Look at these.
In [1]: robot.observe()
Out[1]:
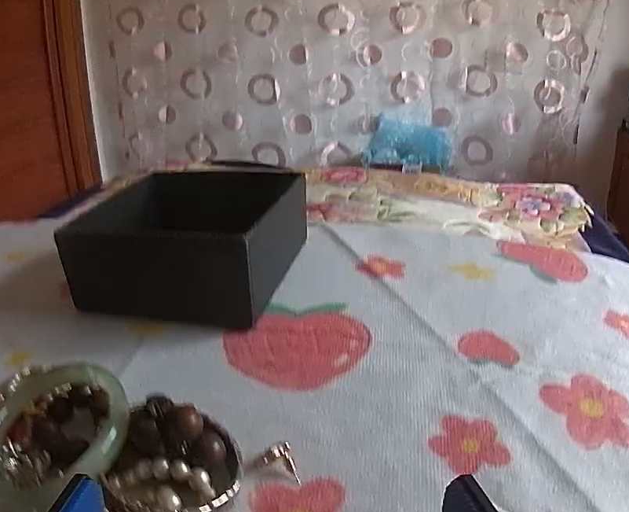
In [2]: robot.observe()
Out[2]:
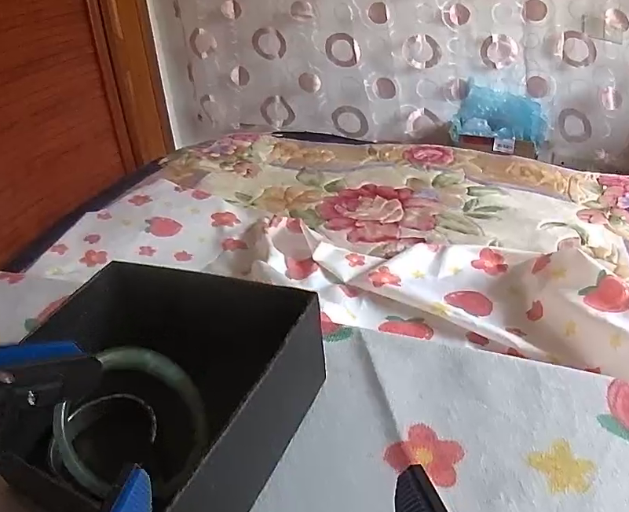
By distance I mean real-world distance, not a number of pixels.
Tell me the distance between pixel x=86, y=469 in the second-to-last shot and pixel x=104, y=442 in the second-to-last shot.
Around 1.2 cm
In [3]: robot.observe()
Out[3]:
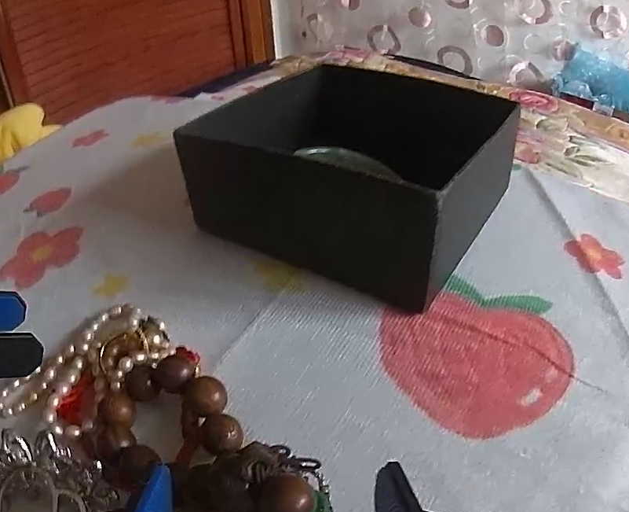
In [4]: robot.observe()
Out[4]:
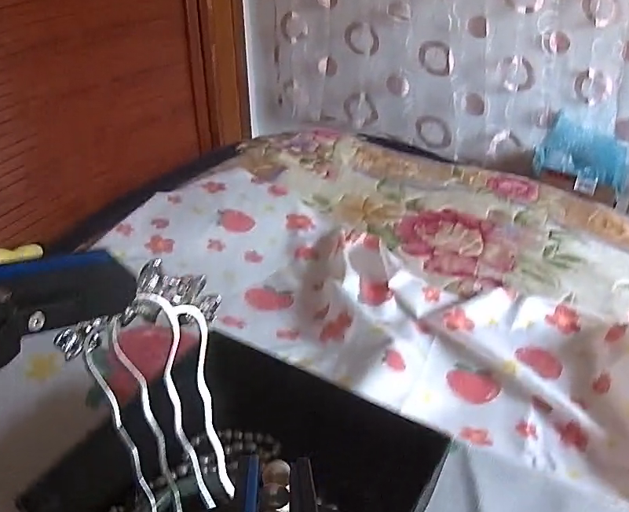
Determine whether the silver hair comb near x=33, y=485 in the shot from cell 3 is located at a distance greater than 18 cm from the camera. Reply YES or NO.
NO
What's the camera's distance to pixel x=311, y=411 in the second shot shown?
Around 22.6 cm
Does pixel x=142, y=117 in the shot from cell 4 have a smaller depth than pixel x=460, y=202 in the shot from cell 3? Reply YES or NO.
NO
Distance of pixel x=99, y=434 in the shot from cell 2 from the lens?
Around 20.9 cm
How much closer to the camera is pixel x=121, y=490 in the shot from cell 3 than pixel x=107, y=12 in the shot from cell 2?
100.5 cm
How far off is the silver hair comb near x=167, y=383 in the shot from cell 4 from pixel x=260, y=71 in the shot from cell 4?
Around 221.5 cm
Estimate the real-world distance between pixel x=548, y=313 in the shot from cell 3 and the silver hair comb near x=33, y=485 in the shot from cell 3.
Around 21.0 cm
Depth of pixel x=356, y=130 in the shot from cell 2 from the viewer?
Around 205.8 cm
